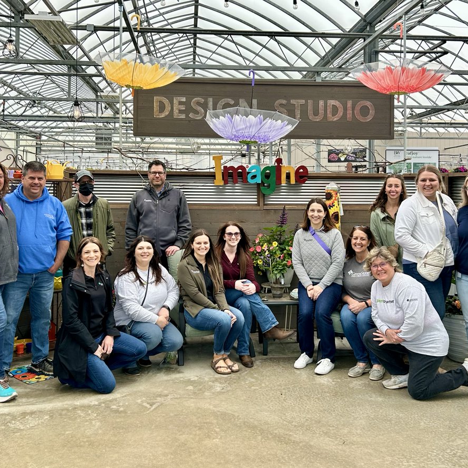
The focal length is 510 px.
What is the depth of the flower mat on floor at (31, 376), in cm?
379.5
